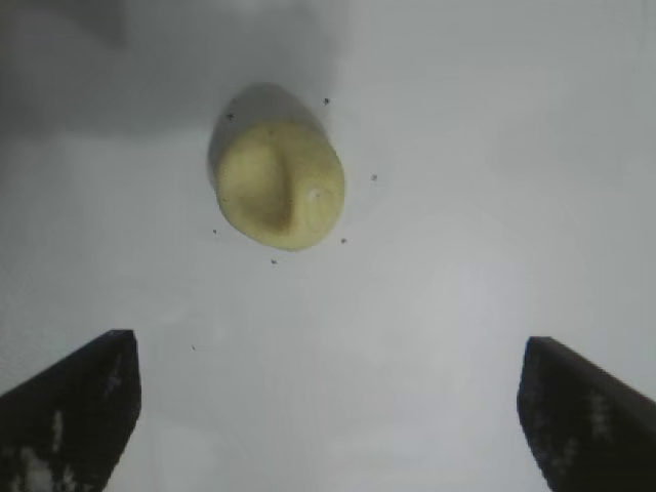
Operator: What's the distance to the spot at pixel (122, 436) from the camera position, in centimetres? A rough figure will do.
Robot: 11cm
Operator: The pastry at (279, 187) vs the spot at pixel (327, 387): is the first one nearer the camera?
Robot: Yep
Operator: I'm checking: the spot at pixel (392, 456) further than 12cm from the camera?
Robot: Yep
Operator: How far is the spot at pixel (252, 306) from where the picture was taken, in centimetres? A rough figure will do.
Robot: 28cm
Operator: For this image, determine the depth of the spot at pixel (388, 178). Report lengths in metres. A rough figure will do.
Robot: 0.26m
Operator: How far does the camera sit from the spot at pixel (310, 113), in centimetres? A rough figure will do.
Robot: 26cm
